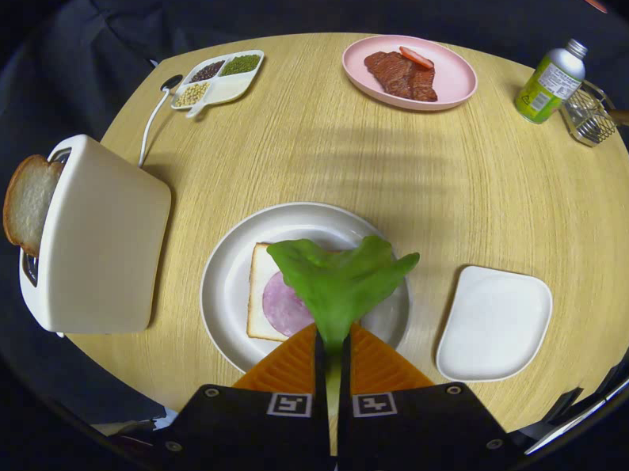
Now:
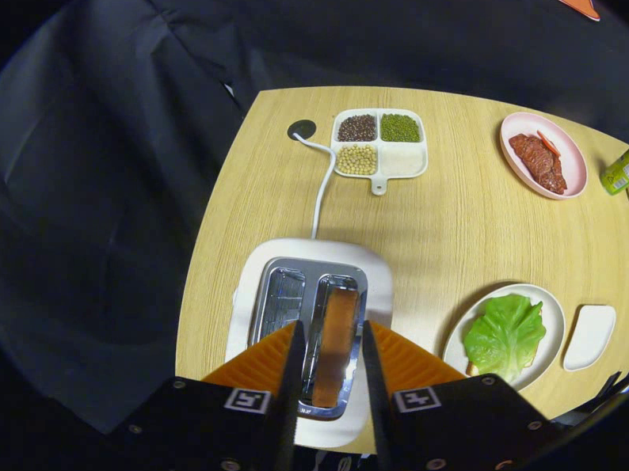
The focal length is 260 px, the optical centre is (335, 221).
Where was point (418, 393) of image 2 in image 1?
on the gripper
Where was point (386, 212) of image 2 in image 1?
[199, 134]
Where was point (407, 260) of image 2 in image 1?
[201, 178]
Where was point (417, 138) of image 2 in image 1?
[252, 68]
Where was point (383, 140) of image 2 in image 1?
[219, 76]
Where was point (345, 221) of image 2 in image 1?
[167, 146]
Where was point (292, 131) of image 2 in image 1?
[165, 85]
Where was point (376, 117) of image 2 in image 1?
[227, 60]
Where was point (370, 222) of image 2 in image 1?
[183, 145]
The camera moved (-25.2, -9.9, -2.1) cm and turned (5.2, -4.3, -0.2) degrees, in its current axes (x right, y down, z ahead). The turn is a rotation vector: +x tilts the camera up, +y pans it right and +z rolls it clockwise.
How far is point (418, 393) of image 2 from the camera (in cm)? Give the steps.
In image 1: it moves with the camera, so can't triangulate
Depth by eye ≈ 6.4 cm
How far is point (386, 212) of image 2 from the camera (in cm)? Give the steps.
In image 1: (199, 134)
Lens distortion: too large to triangulate
Depth by eye ≈ 37.7 cm
